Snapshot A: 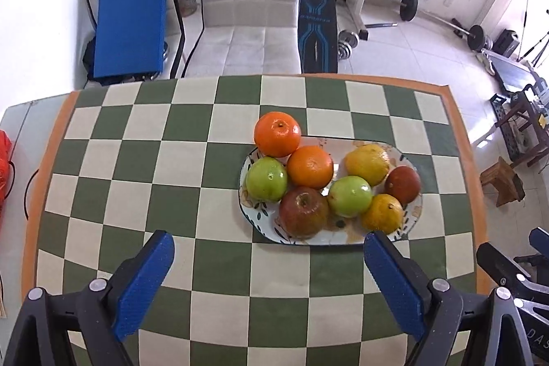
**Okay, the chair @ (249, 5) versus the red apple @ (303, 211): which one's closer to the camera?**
the red apple

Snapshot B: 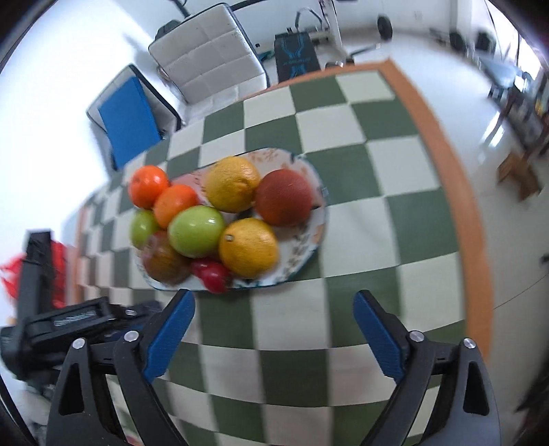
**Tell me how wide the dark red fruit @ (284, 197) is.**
5.3 cm

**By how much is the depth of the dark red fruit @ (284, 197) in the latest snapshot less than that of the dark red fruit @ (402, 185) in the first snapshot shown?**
13.0 cm

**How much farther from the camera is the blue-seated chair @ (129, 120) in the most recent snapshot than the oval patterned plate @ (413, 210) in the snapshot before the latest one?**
36.4 cm

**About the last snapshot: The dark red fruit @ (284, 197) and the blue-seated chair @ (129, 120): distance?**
95.3 cm

